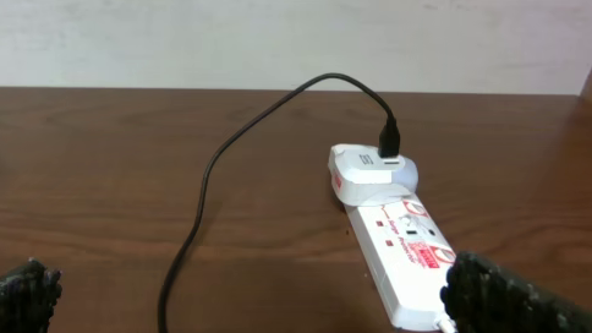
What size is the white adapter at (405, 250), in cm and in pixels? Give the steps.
True span ≈ 15.4 cm
Endpoints: (361, 146), (438, 325)
Span in pixels = √((438 − 361)² + (325 − 146)²) = 195 px
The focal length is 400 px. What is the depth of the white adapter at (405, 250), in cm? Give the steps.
Depth = focal length × true span ÷ span in pixels = 400 × 15.4 ÷ 195 = 31.6 cm
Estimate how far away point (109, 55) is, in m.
0.587
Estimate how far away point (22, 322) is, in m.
0.080
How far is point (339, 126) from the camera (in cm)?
52.1
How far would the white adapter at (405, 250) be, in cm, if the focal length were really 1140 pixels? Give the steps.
Depth = focal length × true span ÷ span in pixels = 1140 × 15.4 ÷ 195 = 90.0 cm
